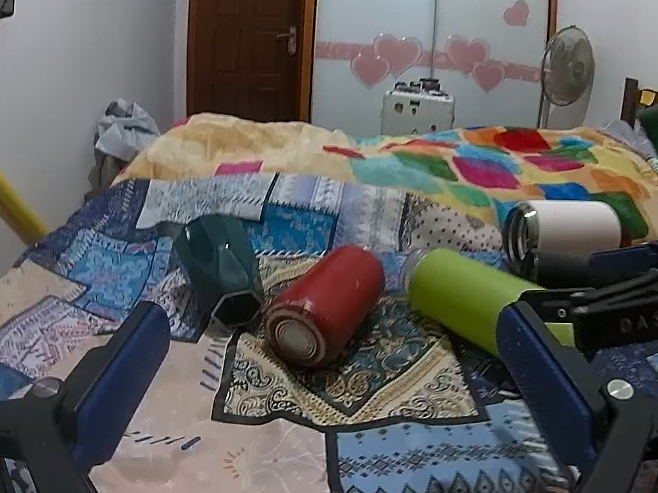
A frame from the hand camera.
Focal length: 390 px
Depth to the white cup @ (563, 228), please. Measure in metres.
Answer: About 0.369 metres.
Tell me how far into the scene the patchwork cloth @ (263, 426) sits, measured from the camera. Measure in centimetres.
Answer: Roughly 20.4 centimetres from the viewpoint.
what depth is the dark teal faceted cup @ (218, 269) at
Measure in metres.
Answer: Maybe 0.301 metres.
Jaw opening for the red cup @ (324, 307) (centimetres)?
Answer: Close to 5.8 centimetres.
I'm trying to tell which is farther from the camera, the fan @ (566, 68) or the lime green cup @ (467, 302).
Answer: The more distant is the fan.
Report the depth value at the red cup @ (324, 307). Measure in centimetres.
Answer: Roughly 25.6 centimetres from the viewpoint.
